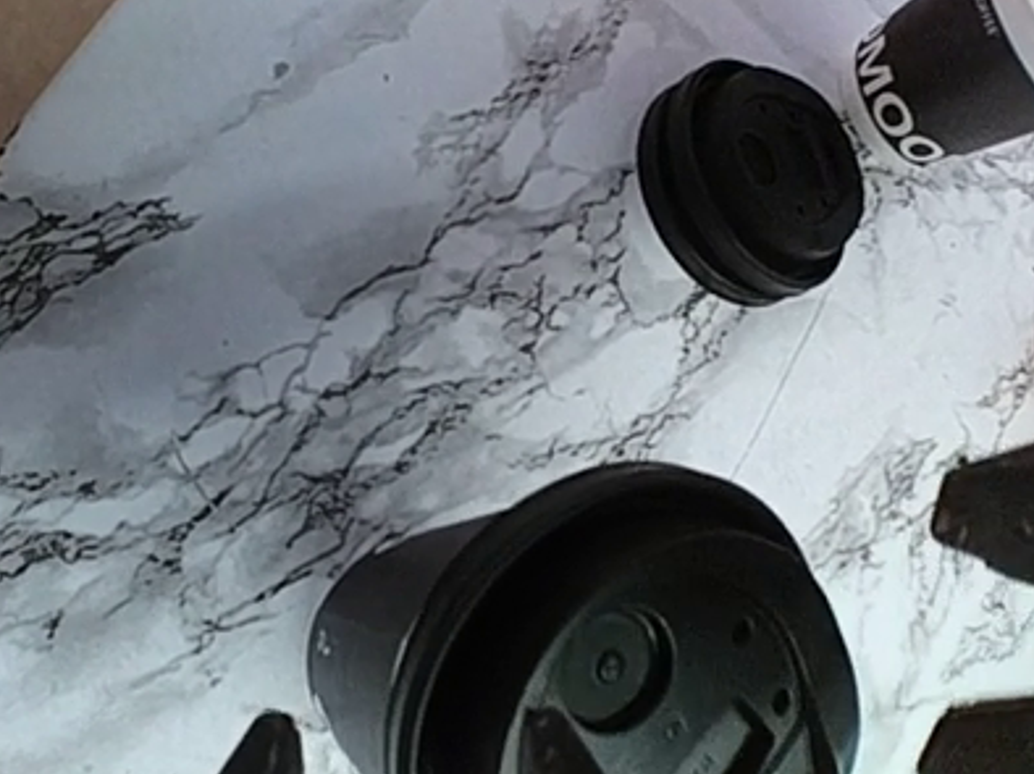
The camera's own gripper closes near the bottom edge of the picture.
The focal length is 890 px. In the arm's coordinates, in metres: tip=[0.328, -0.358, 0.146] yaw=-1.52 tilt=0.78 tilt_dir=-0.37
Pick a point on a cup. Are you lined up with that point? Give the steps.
Cup: at (1006, 48)
Going straight down, the gripper lands at: (220, 626)
Gap right in the image ≈ 0.254 m
Gap up in the image ≈ 0.177 m
Image right, in the arm's axes = (cos(yaw), sin(yaw)) = (cos(-1.52), sin(-1.52)) = (0.051, -0.999)
Image up, in the arm's axes = (-sin(yaw), cos(yaw)) = (0.999, 0.051)
Move = gap right * image right + gap up * image up = 0.254 * (0.051, -0.999) + 0.177 * (0.999, 0.051) = (0.190, -0.245) m
Goal = tip + move = (0.328, -0.358) + (0.190, -0.245) = (0.518, -0.603) m
Length of the move = sqrt(0.190^2 + (-0.245)^2) = 0.310 m
Lined up (within 0.02 m)? 0.310 >= 0.02, so no
